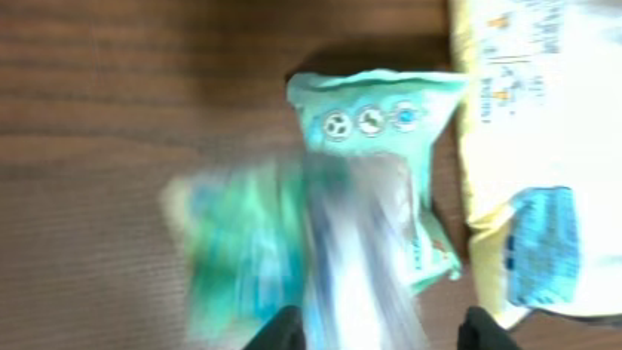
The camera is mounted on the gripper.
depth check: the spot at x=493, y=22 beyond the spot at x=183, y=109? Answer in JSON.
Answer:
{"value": false}
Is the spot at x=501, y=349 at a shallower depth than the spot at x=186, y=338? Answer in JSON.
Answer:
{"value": true}
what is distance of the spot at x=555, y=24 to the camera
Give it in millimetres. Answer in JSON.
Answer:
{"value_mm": 181}
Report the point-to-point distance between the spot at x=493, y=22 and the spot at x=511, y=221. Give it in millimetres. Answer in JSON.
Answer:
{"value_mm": 100}
